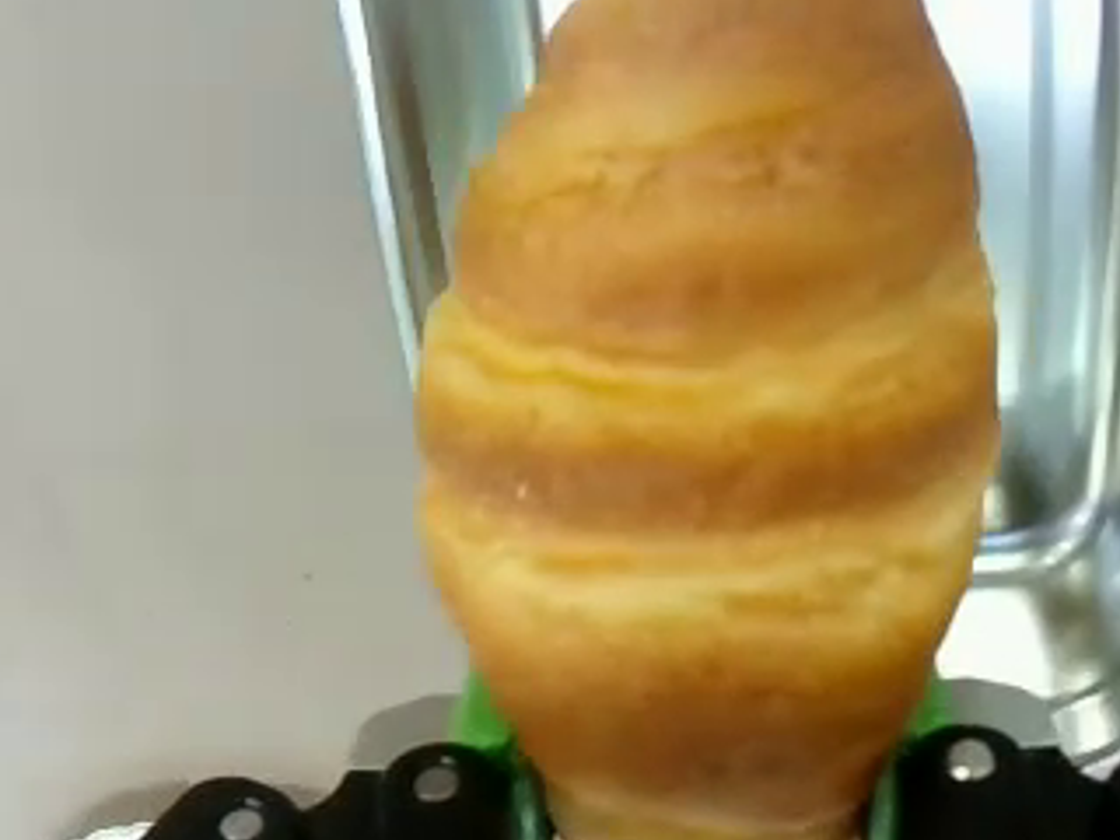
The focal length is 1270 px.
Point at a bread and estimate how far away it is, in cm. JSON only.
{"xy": [712, 355], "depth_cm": 9.8}
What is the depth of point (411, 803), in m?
0.100
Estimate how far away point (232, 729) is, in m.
0.297
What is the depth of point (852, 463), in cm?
9.9
